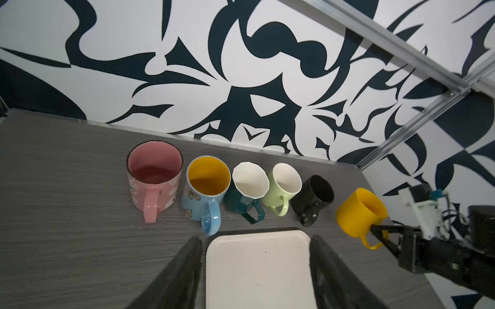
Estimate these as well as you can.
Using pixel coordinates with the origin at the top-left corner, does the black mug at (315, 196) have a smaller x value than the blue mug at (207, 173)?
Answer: No.
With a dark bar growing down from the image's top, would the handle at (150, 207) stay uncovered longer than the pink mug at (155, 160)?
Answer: Yes.
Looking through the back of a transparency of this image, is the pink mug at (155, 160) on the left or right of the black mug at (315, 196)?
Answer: Right.
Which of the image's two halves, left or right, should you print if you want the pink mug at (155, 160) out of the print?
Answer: Right.
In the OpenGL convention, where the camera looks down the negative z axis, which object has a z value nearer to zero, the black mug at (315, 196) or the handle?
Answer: The handle.
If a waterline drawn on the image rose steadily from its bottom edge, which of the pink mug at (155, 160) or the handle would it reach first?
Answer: The handle.
